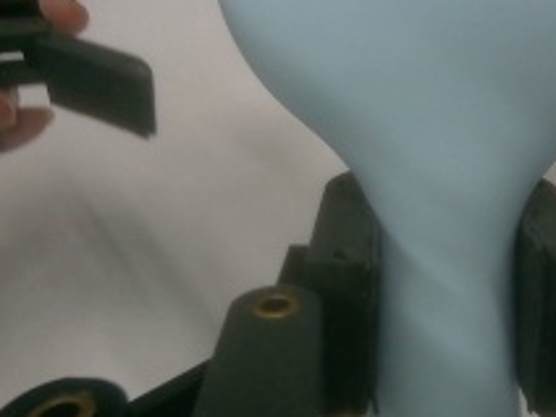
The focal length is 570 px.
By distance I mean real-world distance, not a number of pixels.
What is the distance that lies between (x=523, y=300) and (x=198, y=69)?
298 mm

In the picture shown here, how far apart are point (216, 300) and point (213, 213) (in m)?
0.046

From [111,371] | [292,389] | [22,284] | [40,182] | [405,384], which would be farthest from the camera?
[40,182]

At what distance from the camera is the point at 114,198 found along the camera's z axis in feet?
0.973

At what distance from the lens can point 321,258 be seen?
0.075m

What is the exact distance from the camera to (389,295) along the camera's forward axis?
8.1cm

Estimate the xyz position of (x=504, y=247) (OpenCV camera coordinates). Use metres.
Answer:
(0.033, 0.006, 0.078)

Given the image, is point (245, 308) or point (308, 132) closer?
point (245, 308)

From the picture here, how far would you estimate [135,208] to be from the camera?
288 millimetres

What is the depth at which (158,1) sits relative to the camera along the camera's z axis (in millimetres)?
413

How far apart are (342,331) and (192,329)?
16.9cm

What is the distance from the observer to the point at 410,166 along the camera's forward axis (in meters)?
0.077

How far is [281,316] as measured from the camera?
0.069 meters

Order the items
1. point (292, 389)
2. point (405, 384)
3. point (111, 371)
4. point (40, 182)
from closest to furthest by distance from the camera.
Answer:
point (292, 389) < point (405, 384) < point (111, 371) < point (40, 182)

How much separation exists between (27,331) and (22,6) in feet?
0.435

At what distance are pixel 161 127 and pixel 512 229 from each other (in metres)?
0.265

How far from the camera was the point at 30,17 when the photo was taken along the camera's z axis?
0.640 feet

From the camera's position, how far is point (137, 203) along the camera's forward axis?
0.948 ft

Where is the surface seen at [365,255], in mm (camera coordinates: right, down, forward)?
(12, 6, 74)

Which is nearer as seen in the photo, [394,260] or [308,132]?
[394,260]

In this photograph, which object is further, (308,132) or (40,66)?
(308,132)

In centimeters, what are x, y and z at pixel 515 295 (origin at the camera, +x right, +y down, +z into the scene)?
(3.5, 1.3, 7.9)

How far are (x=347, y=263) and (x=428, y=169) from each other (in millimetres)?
17
